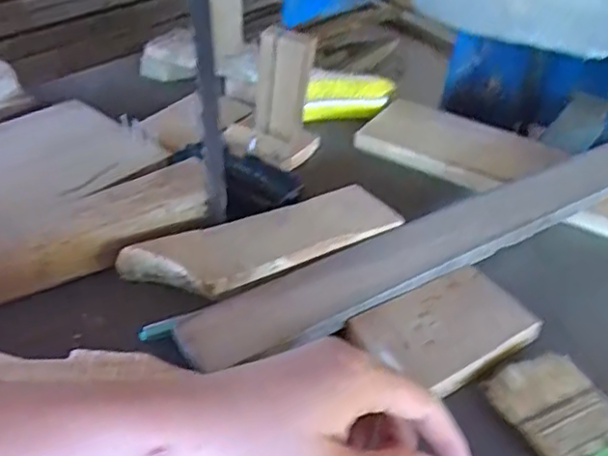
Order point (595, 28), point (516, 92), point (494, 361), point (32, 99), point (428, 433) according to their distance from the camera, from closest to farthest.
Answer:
point (595, 28) < point (428, 433) < point (494, 361) < point (32, 99) < point (516, 92)

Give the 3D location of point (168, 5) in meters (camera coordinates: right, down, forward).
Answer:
(-0.291, -0.478, 1.338)

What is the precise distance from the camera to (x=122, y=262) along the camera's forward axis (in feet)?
1.381

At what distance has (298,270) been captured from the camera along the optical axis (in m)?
0.432

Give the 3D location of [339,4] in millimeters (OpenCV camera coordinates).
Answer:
(18, -116, 324)

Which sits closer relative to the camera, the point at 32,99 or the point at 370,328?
the point at 370,328

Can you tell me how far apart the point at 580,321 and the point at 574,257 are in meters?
0.056

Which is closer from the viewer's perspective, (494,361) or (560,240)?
(494,361)

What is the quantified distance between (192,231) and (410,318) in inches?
6.40

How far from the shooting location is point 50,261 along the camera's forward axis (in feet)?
1.343

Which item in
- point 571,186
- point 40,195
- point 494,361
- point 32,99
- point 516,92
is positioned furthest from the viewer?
point 516,92

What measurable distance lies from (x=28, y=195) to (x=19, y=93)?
0.182 meters

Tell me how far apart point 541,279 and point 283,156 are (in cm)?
24.1

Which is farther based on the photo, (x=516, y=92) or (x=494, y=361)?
(x=516, y=92)

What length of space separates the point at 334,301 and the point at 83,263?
17.2 centimetres

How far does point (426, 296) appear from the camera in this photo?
1.399ft

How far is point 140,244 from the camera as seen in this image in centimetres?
42.7

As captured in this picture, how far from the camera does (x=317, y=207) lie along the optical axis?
47.8 cm

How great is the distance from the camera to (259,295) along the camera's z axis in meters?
0.413

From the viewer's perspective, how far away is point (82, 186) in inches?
18.60

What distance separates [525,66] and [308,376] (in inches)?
25.10

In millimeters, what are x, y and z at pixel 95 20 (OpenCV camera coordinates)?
(-475, -471, 1416)

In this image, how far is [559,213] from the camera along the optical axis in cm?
49.8
